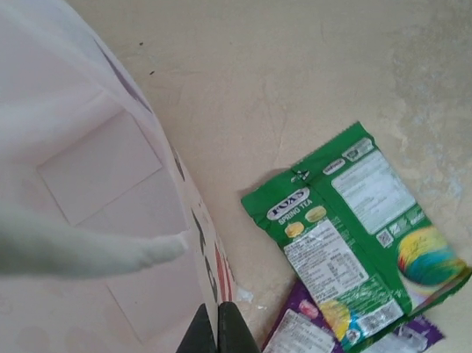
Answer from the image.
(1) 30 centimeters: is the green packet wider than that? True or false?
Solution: false
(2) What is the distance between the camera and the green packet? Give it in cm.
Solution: The z-distance from the camera to the green packet is 28.8 centimeters.
